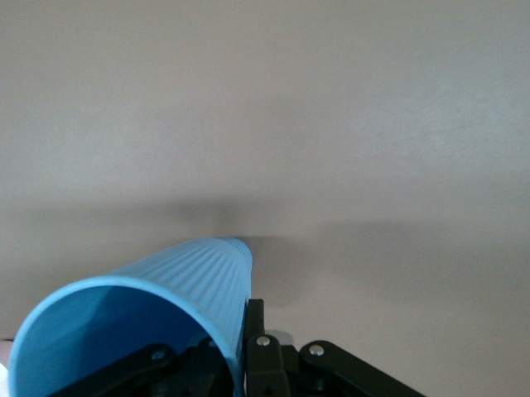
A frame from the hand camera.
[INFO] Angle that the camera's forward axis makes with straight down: 11 degrees
